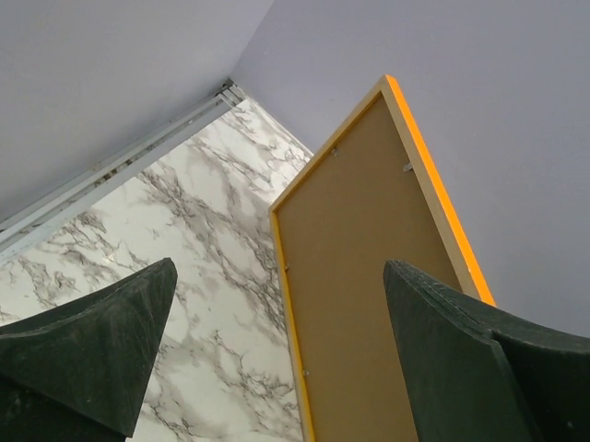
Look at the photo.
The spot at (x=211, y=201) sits 62 cm from the camera.
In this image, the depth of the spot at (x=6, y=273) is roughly 40 cm.
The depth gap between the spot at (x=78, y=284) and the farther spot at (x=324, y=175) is 12 cm.
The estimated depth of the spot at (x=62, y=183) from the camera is 51 cm.
